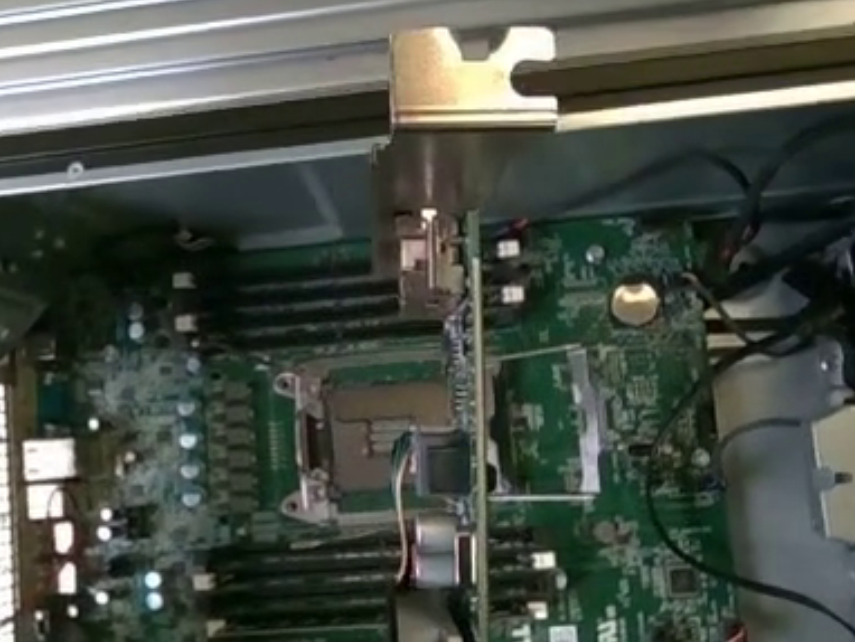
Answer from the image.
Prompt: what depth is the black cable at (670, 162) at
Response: ~0.313 m

